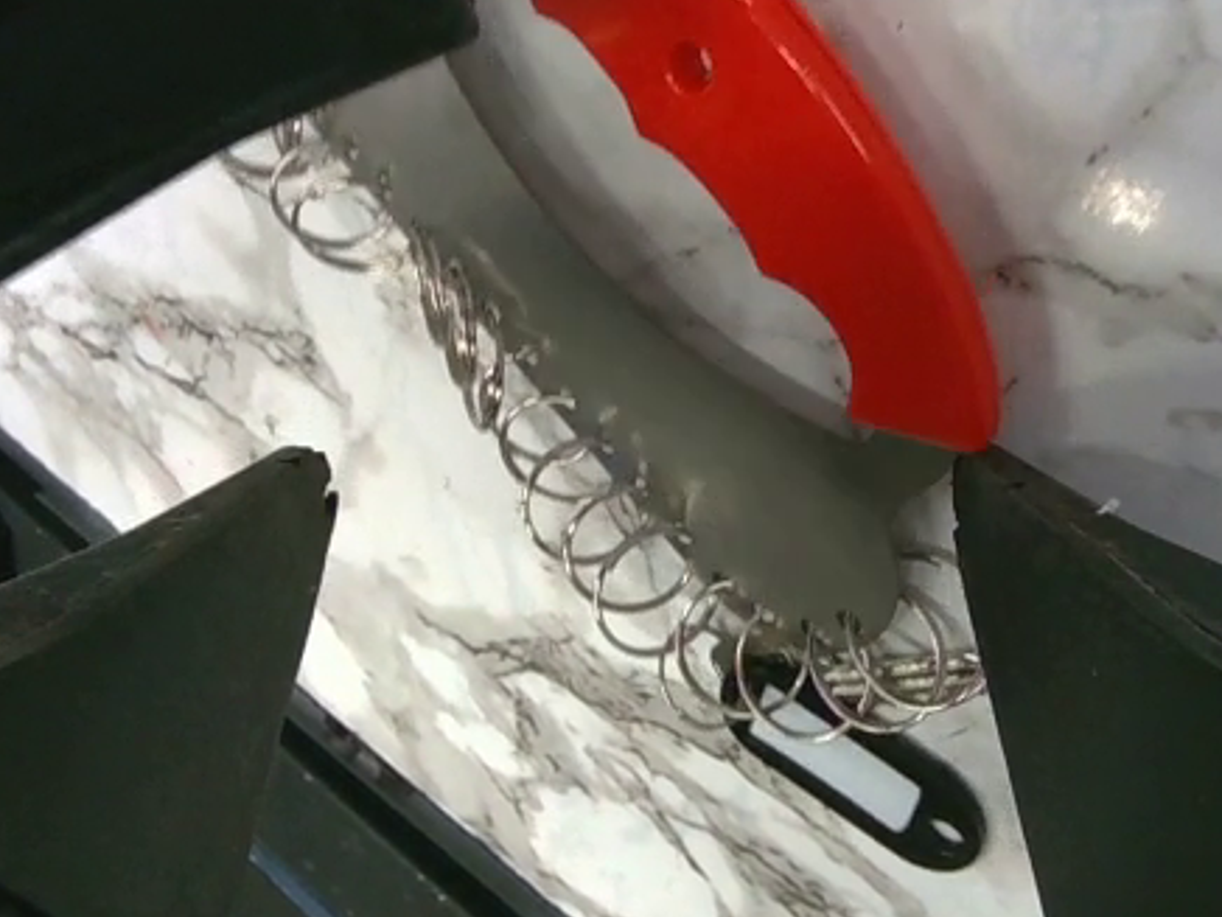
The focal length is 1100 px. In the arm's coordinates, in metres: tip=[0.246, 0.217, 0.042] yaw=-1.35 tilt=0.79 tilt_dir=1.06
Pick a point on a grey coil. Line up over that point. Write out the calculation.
Grey coil: pixel (875, 682)
Spot straight below the gripper: (748, 396)
Offset right in the picture ≈ 0.023 m
Offset up in the picture ≈ -0.045 m
Picture right, in the arm's axes = (cos(yaw), sin(yaw)) = (cos(-1.35), sin(-1.35)) = (0.219, -0.976)
Picture up, in the arm's axes = (-sin(yaw), cos(yaw)) = (0.976, 0.219)
Move = offset right × picture right + offset up × picture up = 0.023 × (0.219, -0.976) + (-0.045) × (0.976, 0.219) = (-0.039, -0.032) m
Goal = tip + move = (0.246, 0.217) + (-0.039, -0.032) = (0.207, 0.185) m
Length of the move = √((-0.039)² + (-0.032)²) = 0.050 m
Lined up before moving (within 0.02 m)? 0.050 ≥ 0.02, so no
